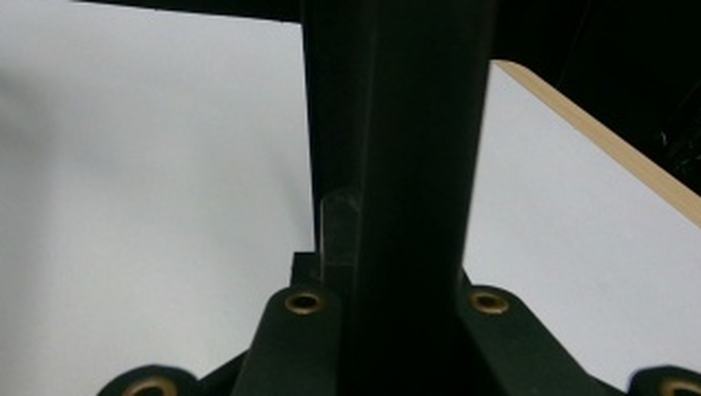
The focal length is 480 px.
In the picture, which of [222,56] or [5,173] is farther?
[222,56]

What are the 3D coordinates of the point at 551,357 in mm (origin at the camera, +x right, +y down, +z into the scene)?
(27, 21, 65)

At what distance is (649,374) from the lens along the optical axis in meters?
0.062

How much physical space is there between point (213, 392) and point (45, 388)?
14.3 centimetres

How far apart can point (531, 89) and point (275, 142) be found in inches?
14.82

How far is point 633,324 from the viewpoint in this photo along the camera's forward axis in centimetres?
27.3

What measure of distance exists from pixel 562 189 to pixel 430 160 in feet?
1.157

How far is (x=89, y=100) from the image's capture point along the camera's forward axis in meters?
0.316

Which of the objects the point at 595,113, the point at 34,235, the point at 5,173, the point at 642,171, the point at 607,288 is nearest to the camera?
the point at 34,235

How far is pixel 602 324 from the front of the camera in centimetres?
26.7

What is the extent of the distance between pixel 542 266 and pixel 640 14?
4.608 ft

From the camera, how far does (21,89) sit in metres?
0.306

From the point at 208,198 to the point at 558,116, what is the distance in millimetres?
367

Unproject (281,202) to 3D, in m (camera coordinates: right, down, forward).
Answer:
(-0.041, 0.003, 0.282)

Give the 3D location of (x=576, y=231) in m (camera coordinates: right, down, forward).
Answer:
(0.153, 0.022, 0.332)

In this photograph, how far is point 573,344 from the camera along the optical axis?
0.250 m

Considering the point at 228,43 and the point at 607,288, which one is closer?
the point at 607,288

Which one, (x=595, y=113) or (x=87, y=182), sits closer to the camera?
(x=87, y=182)

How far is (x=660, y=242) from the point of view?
0.346m

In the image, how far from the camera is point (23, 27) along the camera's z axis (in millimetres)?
372

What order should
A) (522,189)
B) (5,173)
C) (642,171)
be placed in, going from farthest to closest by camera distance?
(642,171) > (522,189) > (5,173)

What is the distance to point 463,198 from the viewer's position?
0.058 meters

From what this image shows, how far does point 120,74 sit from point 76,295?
20.8 cm
